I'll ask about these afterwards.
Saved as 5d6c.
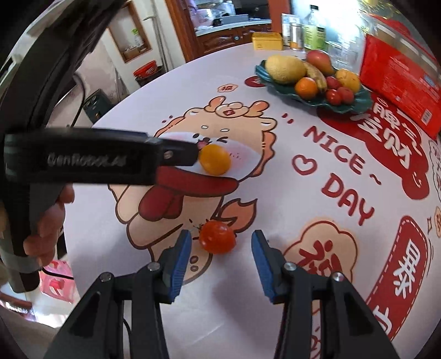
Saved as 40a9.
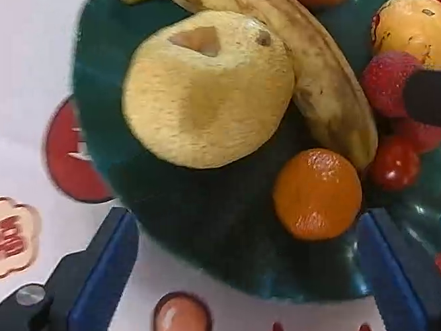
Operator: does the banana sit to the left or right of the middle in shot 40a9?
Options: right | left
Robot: right
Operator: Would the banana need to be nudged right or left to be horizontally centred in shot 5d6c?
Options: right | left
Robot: left
